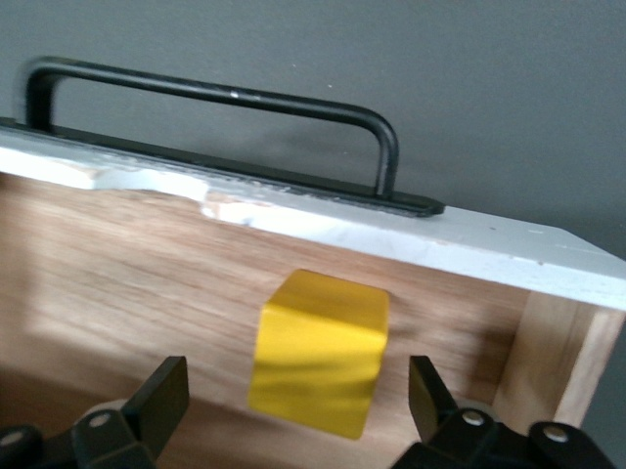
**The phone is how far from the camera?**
I can't find the phone in this picture.

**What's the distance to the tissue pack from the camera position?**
This photo doesn't show any tissue pack.

